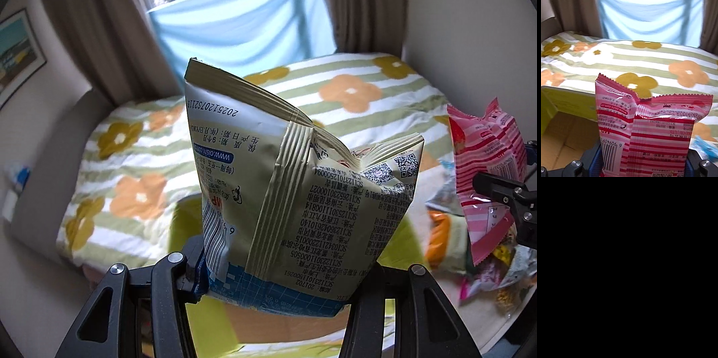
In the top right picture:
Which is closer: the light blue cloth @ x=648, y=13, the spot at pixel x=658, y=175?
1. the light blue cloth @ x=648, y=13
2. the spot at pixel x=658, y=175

2

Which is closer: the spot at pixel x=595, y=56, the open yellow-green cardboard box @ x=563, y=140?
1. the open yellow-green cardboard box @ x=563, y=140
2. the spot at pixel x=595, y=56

1

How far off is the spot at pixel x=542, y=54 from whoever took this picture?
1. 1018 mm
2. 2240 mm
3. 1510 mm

1

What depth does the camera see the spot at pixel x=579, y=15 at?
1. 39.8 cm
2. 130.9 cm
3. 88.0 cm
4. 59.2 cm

2

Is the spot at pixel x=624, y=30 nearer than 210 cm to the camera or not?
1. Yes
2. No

1

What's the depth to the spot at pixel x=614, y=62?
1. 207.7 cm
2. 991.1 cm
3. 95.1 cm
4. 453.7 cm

3

